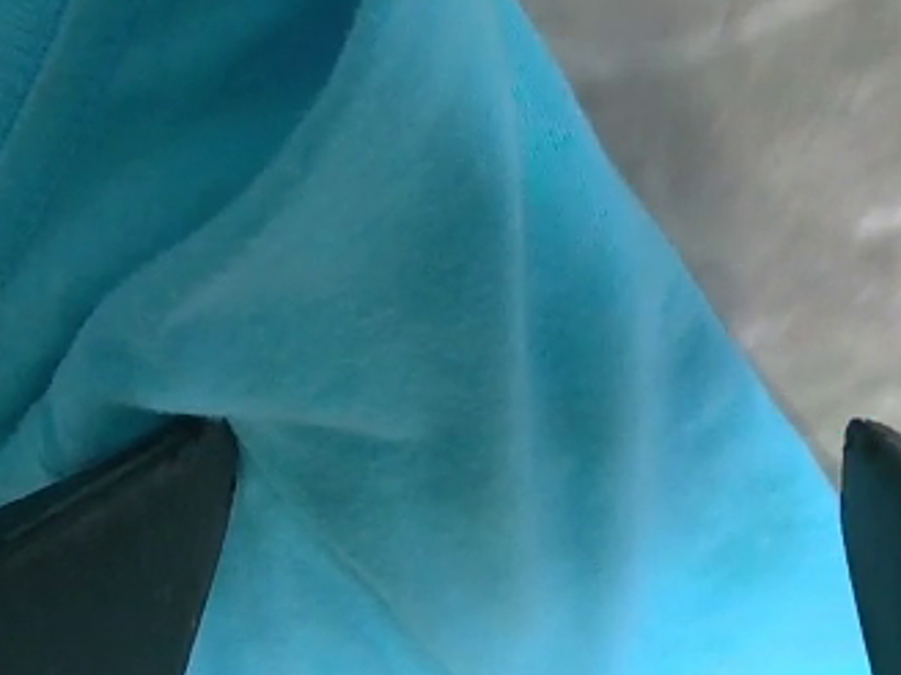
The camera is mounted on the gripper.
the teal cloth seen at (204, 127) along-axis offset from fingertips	0.011 m
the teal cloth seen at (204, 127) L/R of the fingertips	left
